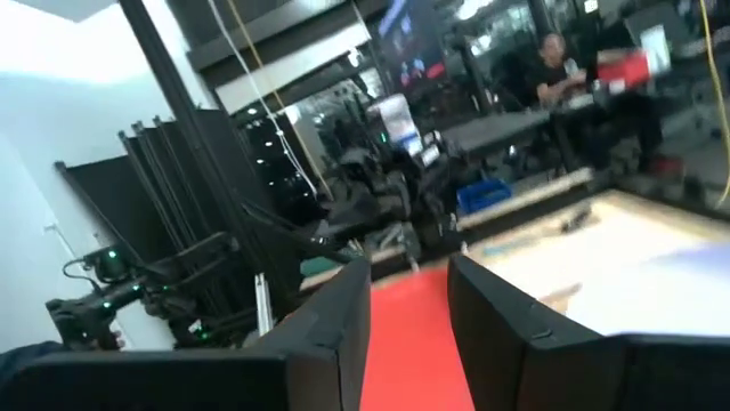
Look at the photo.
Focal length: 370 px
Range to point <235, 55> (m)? 3.14 m
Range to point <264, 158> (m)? 3.40 m
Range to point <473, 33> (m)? 3.07 m
